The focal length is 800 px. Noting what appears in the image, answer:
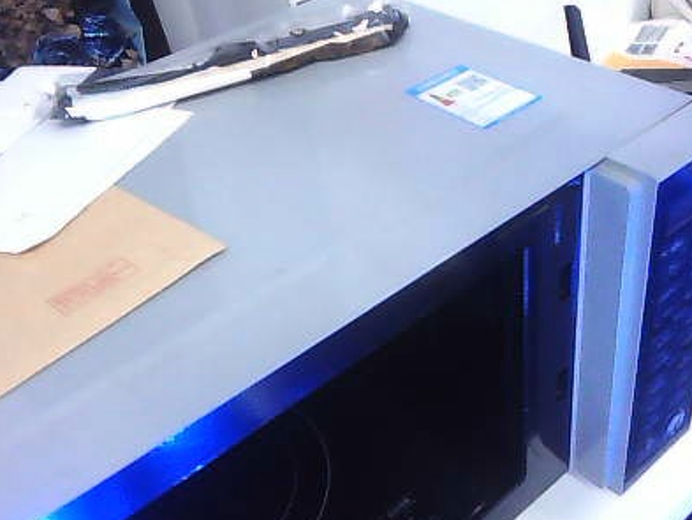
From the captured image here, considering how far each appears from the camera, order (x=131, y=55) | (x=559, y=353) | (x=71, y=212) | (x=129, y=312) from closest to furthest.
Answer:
1. (x=129, y=312)
2. (x=71, y=212)
3. (x=559, y=353)
4. (x=131, y=55)

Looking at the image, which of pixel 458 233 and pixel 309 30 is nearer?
pixel 458 233

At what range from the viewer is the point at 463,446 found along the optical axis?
48.8 centimetres

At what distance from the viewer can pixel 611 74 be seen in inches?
17.09

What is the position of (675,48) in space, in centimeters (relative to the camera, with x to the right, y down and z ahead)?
(40.4, -25.9, 95.5)

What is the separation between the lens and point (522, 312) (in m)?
0.425

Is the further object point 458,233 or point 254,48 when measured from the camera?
point 254,48

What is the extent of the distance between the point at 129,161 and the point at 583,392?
11.32 inches

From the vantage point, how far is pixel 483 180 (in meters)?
0.371

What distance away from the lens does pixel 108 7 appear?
64.5 centimetres

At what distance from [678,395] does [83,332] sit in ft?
1.183

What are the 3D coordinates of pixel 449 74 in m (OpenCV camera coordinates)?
(0.060, -0.107, 0.459)

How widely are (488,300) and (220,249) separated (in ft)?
0.480

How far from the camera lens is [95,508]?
26.6 cm

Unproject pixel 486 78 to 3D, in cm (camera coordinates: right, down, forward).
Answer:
(8.0, -10.3, 44.9)

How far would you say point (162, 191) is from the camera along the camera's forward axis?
397 mm

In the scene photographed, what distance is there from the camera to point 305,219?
36.3 centimetres

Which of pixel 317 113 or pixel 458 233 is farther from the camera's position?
pixel 317 113

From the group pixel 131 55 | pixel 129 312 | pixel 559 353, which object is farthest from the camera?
pixel 131 55

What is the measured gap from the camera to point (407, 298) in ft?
1.061

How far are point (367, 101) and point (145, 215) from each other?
141 millimetres

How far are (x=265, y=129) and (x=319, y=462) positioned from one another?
19.8 cm

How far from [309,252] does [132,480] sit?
118 mm
